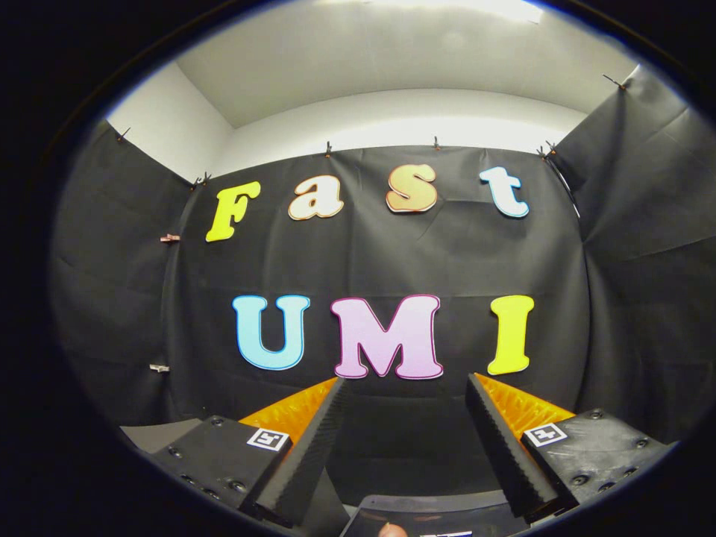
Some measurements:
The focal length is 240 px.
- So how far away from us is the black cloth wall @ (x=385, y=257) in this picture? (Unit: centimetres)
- 79.8cm
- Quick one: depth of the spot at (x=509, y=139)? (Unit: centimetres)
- 89.0cm
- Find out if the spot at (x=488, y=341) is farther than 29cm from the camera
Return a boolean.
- True
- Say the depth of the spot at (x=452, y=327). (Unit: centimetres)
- 68.8cm
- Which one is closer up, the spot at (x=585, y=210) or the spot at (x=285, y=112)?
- The spot at (x=585, y=210)
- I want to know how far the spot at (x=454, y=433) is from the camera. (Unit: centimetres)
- 56.9cm
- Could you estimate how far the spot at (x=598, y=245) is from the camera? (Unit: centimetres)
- 55.4cm
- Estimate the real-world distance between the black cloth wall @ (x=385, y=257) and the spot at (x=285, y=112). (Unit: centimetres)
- 152.2cm
